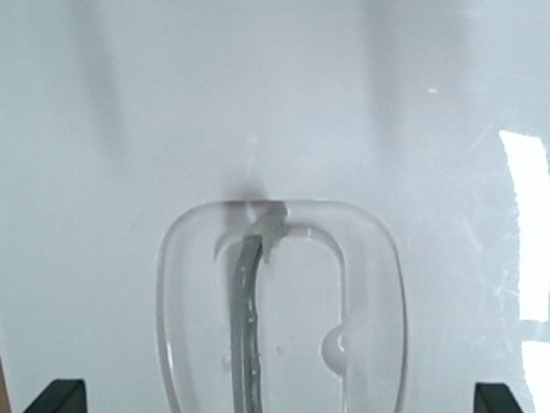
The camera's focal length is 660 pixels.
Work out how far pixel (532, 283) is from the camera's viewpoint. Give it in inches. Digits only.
9.4

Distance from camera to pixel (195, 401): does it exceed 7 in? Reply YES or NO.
YES.

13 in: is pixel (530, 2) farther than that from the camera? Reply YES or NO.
NO.

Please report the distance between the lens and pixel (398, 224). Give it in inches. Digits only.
9.3

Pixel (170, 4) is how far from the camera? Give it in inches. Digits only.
8.6

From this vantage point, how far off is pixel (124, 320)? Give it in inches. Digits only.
10.4

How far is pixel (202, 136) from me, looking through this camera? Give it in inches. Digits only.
9.2

